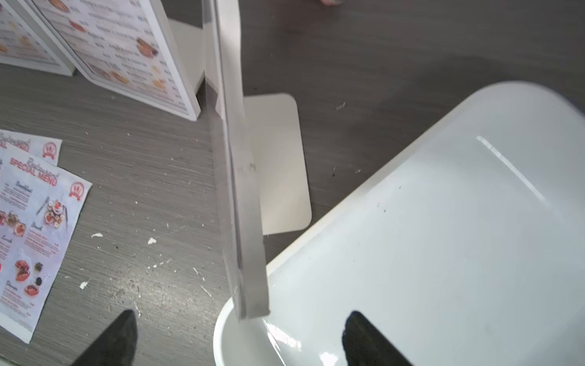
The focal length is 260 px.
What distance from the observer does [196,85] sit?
11.96 inches

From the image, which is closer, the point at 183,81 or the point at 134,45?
the point at 134,45

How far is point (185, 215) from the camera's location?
0.300 m

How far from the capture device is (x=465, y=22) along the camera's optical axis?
31.7cm

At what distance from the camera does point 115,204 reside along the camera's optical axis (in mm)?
300

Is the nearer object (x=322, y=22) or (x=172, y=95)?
(x=172, y=95)

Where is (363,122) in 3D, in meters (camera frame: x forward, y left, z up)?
(0.309, -0.075, 0.063)

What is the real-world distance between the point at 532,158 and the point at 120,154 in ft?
1.447

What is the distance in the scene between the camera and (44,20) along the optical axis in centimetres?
21.3

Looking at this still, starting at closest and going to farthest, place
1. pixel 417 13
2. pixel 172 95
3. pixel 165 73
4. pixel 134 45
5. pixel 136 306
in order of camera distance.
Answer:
pixel 134 45, pixel 165 73, pixel 172 95, pixel 136 306, pixel 417 13

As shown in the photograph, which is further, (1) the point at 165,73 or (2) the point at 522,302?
(2) the point at 522,302

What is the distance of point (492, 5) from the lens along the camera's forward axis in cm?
31.9

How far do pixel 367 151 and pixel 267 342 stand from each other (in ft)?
0.729

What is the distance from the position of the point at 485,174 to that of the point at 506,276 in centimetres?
9.2

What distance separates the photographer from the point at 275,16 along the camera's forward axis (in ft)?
1.037

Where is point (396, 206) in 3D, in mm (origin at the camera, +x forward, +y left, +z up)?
(301, -105, -22)

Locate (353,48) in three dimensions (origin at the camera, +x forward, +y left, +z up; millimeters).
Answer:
(314, -67, 145)

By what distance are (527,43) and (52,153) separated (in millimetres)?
570

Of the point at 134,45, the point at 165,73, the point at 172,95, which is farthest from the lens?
the point at 172,95

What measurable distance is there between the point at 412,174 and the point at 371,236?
0.074m

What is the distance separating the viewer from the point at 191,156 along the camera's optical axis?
0.304 metres

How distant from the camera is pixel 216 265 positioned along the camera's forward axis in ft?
0.971

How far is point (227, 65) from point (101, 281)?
0.325 metres
